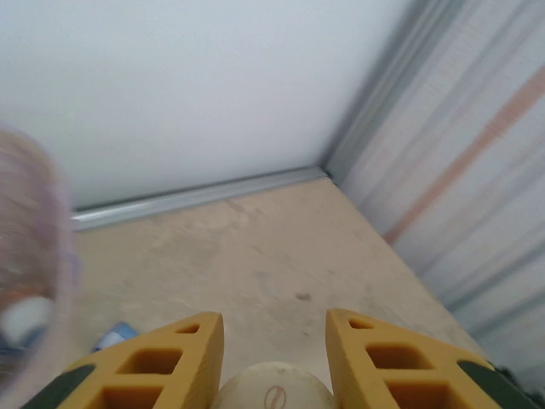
From this vantage point, how far off is the surface at (59, 191)? Answer: 10.0 inches
camera to the surface at (178, 363) distance pls Answer: 2.5 inches
Depth ordering question: the surface at (480, 270) in front of the surface at (134, 317) relative to the camera? Answer: No
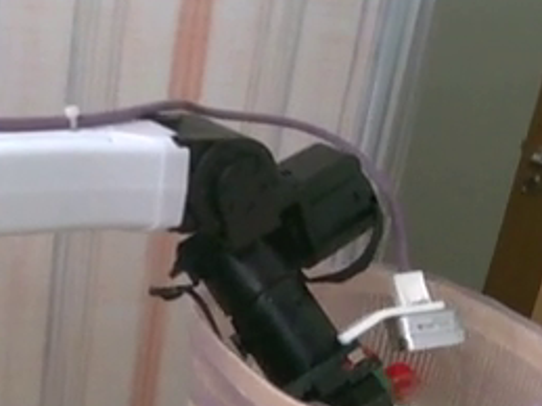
From this vantage point, how far off is the surface at (419, 63)? Answer: 36.9 inches
camera to the surface at (386, 57) distance pls Answer: 36.8 inches
Depth ordering question: the surface at (17, 304) in front of the surface at (446, 258) relative to the camera? Answer: Yes
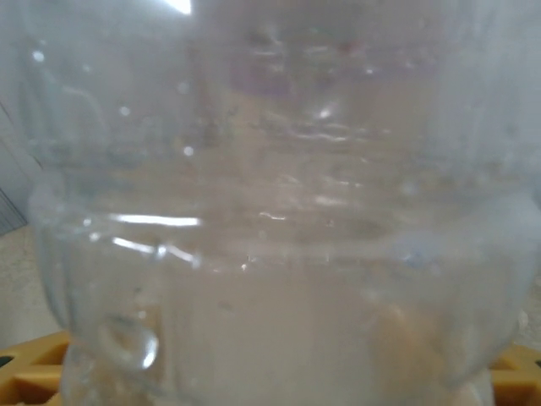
From this vantage point, how far off is the surface at (76, 392)? Answer: 2.2 inches
camera to the surface at (45, 370) distance pls Answer: 2.3 inches
Depth ordering question: the surface at (28, 322) in front of the surface at (50, 392) relative to the camera? Answer: No
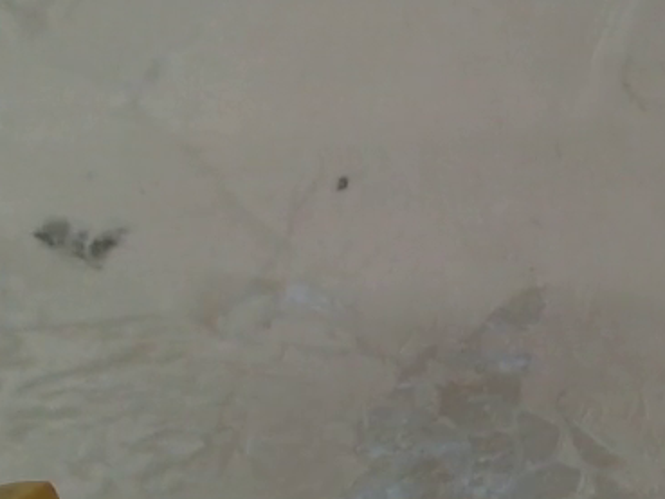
From this vantage point, how far off is the surface at (458, 136)? Answer: 12.1 inches
camera to the surface at (168, 429) distance pls Answer: 8.9 inches
Depth ordering question: the surface at (107, 328) in front of the surface at (655, 208) relative to the camera? Answer: Yes
